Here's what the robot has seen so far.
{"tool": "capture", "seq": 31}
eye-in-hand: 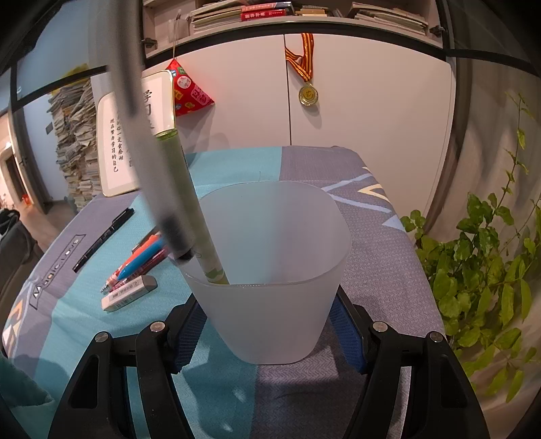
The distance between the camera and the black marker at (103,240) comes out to 23.0 centimeters.
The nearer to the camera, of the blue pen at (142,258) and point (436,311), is point (436,311).
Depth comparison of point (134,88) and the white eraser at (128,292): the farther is the white eraser at (128,292).
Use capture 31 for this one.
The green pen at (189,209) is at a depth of 6.4 centimeters.
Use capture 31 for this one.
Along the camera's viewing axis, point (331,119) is 52.4 centimeters out.
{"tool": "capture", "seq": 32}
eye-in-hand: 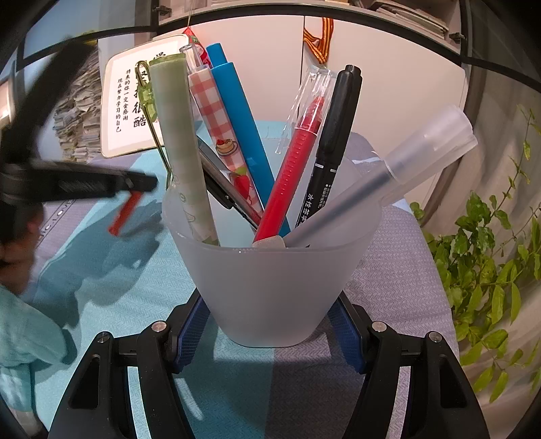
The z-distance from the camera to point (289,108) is 54.5 centimeters.
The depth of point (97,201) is 20.9 centimeters.
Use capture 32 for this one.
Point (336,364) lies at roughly 10.1 centimeters from the camera.
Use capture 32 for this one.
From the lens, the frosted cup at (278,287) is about 6.5 centimeters away.
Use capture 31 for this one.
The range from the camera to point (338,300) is 9.7 centimeters.
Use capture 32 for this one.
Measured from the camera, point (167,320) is 7.8 centimeters away.
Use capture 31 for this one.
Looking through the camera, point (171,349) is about 6.4 centimeters away.
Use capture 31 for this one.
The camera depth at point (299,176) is 31.8 centimeters.
